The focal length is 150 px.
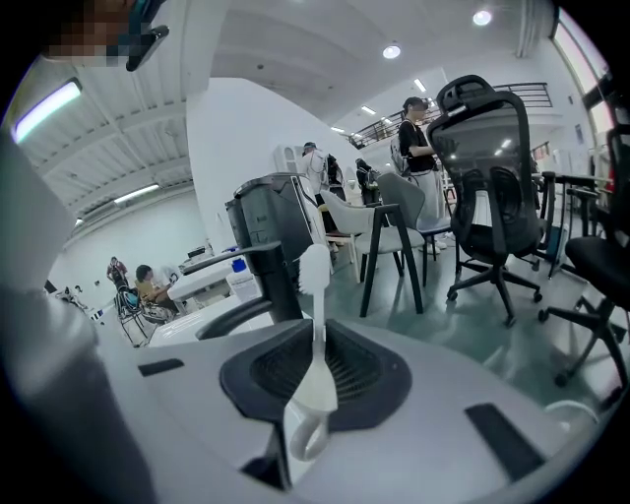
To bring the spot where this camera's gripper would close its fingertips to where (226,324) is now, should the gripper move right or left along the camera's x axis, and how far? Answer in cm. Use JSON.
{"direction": "left", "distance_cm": 8.9}

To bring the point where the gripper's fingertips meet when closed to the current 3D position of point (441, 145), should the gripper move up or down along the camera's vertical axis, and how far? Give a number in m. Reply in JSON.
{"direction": "up", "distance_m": 0.570}

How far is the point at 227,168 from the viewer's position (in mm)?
1913

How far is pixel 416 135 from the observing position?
1.04 m

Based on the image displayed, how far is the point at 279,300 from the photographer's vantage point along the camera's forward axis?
0.17 meters

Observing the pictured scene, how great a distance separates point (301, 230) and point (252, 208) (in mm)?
489

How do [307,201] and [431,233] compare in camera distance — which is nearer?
[431,233]

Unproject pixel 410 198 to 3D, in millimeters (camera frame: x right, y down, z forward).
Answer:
(527, -286, 755)

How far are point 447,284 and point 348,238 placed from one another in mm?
821

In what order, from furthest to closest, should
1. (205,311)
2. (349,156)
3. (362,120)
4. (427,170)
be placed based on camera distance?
(362,120) → (349,156) → (427,170) → (205,311)

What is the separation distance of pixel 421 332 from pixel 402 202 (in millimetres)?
736

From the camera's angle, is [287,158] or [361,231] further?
[287,158]

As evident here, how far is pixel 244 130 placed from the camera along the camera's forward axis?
2.00 metres

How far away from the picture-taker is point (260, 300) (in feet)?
0.53

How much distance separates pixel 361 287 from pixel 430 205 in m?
1.00

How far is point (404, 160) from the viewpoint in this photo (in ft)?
3.88

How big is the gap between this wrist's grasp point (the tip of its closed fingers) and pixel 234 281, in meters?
0.26

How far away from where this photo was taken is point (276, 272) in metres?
0.16

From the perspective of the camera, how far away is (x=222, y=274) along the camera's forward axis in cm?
71.8

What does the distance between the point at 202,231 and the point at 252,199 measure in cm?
327.1

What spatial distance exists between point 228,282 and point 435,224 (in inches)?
46.47

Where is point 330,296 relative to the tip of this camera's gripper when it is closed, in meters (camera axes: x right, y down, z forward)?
(0.093, 0.332, 1.031)

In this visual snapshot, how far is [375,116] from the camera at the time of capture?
468.4 centimetres

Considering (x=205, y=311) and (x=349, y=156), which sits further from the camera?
(x=349, y=156)

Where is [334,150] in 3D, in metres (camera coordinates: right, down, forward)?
(0.365, -2.426, 3.291)

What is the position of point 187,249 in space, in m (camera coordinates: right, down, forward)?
(-3.354, 0.040, 3.057)

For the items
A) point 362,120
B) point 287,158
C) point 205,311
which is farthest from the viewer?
point 362,120
